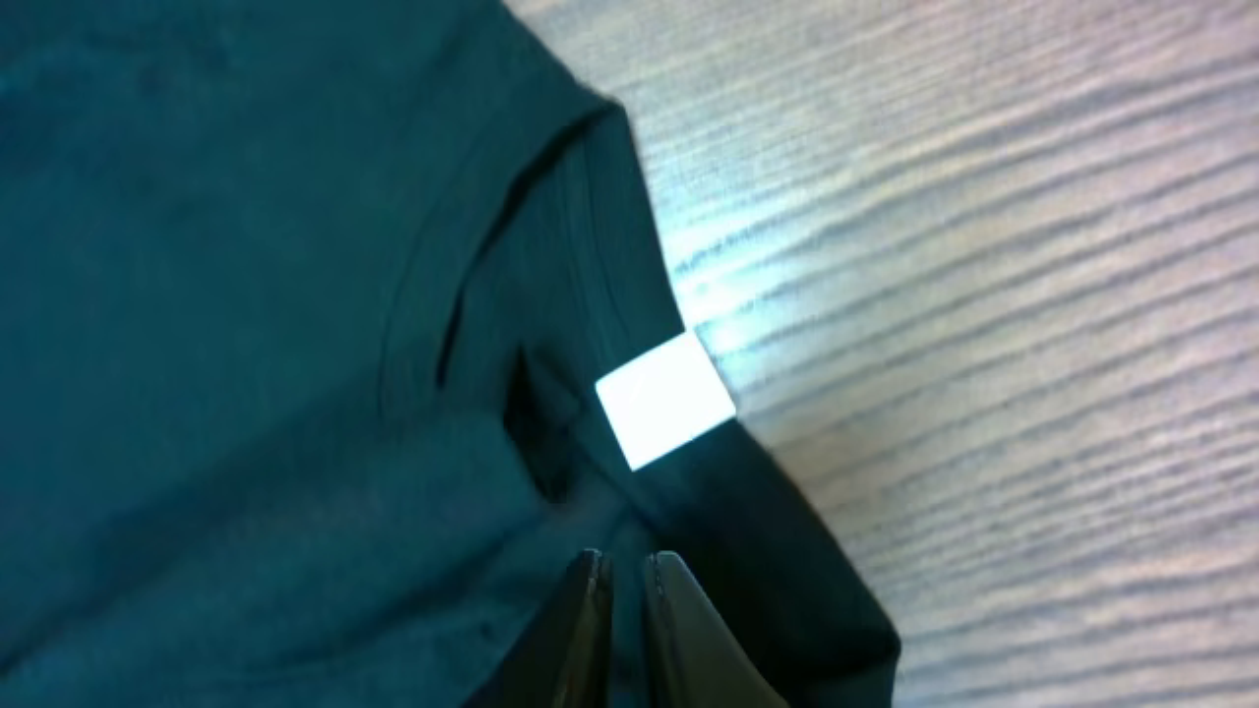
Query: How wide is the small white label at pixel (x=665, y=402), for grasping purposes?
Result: It measures about 3 cm.
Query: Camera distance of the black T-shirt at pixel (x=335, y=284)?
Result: The camera is 21 cm from the black T-shirt at pixel (x=335, y=284).
